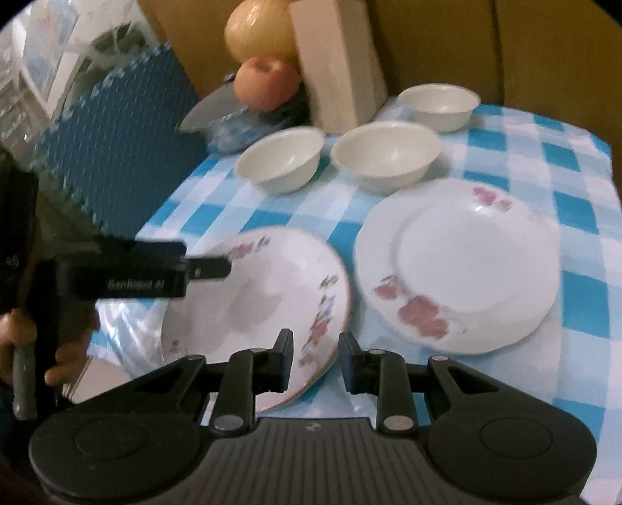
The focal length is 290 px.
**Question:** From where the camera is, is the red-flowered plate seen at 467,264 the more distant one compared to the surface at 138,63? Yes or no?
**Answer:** No

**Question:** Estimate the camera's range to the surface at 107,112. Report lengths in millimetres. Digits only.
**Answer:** 545

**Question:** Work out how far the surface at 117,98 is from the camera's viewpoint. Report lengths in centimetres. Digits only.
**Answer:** 55.5

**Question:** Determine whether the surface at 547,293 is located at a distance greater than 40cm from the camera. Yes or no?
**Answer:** No

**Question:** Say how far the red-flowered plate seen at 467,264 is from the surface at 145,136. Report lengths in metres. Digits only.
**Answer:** 0.863

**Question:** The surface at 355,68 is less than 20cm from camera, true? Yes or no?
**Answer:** No

